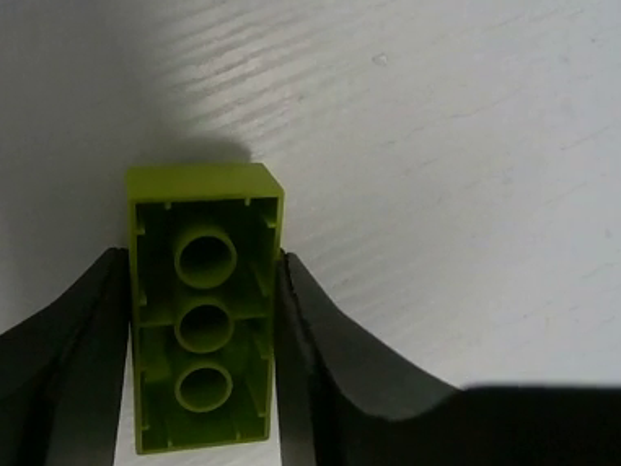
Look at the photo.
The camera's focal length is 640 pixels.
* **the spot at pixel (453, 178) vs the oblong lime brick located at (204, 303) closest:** The oblong lime brick located at (204, 303).
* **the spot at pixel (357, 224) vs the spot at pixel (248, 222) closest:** The spot at pixel (248, 222).
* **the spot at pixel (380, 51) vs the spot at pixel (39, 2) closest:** The spot at pixel (39, 2).
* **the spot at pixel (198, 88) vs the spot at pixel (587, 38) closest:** The spot at pixel (198, 88).
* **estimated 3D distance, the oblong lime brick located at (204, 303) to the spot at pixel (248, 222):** 2 cm.
